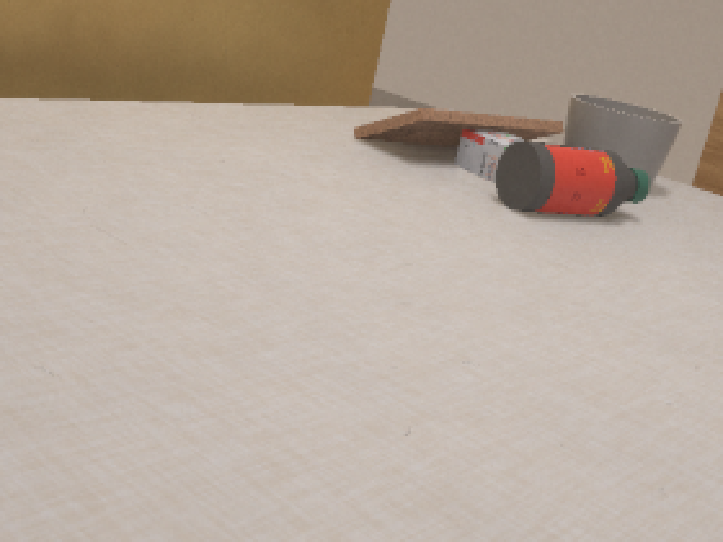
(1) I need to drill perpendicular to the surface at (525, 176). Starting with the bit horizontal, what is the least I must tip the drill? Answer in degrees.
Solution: 0
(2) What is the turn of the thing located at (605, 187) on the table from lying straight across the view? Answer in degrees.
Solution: 28
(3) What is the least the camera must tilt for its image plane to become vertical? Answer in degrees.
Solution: 18
